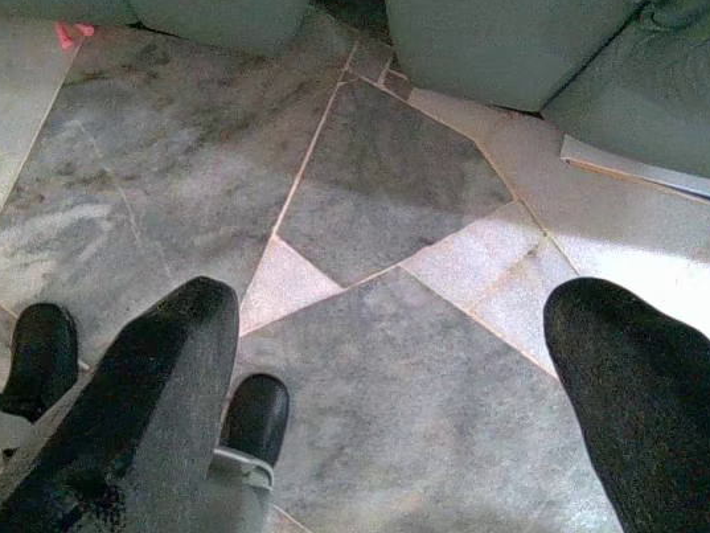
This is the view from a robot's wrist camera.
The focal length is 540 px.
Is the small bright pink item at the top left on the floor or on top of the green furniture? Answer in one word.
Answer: Floor
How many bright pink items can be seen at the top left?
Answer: There is one bright pink item at the top left.
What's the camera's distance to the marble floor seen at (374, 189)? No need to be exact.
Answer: 656 millimeters.
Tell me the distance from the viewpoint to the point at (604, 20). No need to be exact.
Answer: 390 millimeters.
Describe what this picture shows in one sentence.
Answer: Dark gripper parts reach in from the bottom over a floor of grey and pale marble pieces, with greyish-green furniture along the top edge and a small pink item at the top left.
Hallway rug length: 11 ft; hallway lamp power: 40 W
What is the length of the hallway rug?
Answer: The hallway rug is 11 ft long.
